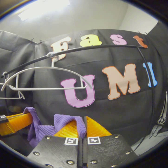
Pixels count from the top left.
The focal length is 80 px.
Question: Is the rail near (95, 47) further away from the camera than the purple garment near (65, 121)?
Answer: Yes.

Question: I want the one farther from the camera, the point at (84, 38) or the point at (127, 77).
Answer: The point at (84, 38).

Question: The point at (129, 50) vs the point at (38, 113): is the first one farther from the camera?
Answer: Yes.

Question: Is distance camera to the point at (60, 38) smaller than 600 millimetres?
Answer: No.

Question: From the camera, how far is the point at (123, 111)?
Answer: About 533 millimetres.

Question: Range to the point at (63, 100)?
Answer: About 610 millimetres.

Question: Estimate the distance that separates the rail near (95, 47) and the purple garment near (65, 121).
Answer: About 337 millimetres.

